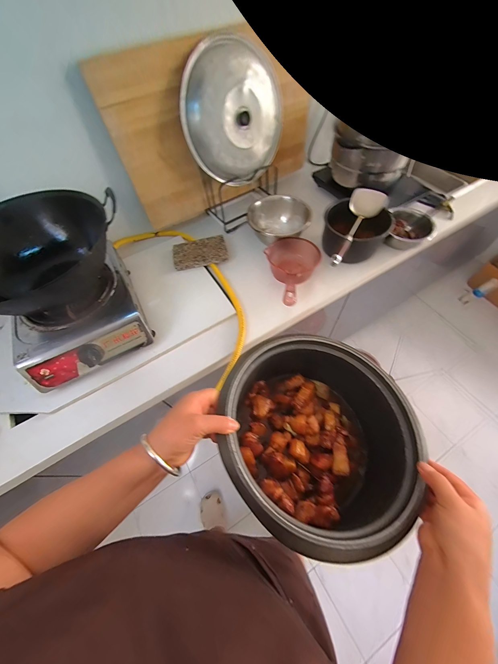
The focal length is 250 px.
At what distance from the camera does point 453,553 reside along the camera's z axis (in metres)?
0.249

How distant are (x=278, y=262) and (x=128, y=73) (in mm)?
593

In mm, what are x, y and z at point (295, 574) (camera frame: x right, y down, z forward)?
(89, 465, 474)

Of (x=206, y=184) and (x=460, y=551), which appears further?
(x=206, y=184)

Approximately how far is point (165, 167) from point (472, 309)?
2.004 m

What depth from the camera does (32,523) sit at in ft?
0.899

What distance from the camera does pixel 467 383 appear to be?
1.411 metres

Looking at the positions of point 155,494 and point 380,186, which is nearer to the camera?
point 380,186

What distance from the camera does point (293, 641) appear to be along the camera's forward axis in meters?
0.208

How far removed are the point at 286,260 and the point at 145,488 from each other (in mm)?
730

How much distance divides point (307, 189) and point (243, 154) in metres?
0.388

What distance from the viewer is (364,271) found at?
0.821m

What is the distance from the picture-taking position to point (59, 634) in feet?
0.539

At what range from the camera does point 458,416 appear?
132.0 cm

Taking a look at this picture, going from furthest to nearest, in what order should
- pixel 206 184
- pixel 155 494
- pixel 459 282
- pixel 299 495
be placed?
1. pixel 459 282
2. pixel 155 494
3. pixel 206 184
4. pixel 299 495

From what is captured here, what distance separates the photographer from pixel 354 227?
29.32 inches

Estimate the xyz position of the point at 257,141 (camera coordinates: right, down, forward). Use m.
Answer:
(0.026, -0.597, 0.775)

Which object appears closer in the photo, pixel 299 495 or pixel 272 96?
pixel 299 495

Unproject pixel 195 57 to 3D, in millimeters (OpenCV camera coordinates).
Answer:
(-133, -679, 614)

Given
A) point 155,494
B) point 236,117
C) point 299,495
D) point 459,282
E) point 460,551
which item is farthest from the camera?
point 459,282

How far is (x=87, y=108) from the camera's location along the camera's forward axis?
0.599m

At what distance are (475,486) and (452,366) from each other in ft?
2.075

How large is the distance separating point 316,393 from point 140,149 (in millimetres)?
812
